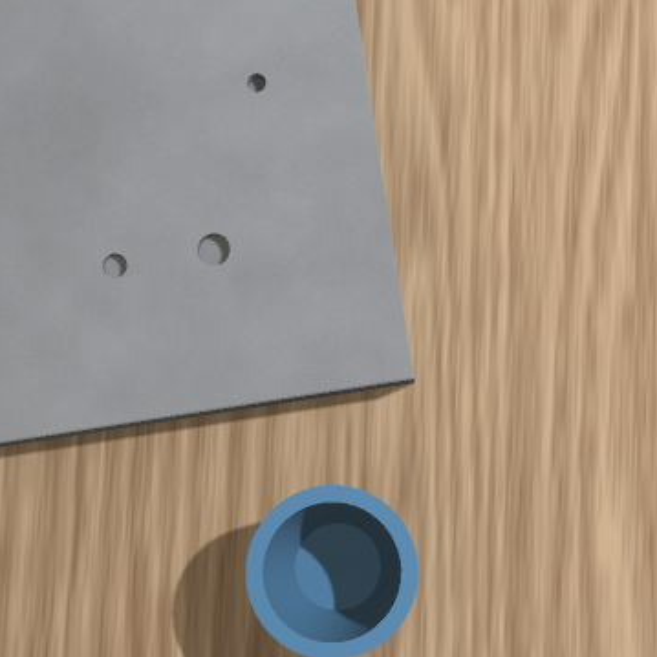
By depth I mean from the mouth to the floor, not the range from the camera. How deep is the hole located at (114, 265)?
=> 0.4 cm.
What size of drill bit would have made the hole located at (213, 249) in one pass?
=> 1.0 cm.
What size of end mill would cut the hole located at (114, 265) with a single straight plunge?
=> 0.7 cm.
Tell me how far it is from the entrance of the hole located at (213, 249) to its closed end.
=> 0.5 cm.
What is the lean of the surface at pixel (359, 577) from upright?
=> 90 degrees.
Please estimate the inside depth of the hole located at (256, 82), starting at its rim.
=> 0.6 cm.
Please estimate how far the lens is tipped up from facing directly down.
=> 7 degrees.
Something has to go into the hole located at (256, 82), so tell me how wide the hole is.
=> 0.6 cm.
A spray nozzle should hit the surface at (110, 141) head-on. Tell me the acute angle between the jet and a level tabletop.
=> 90 degrees.
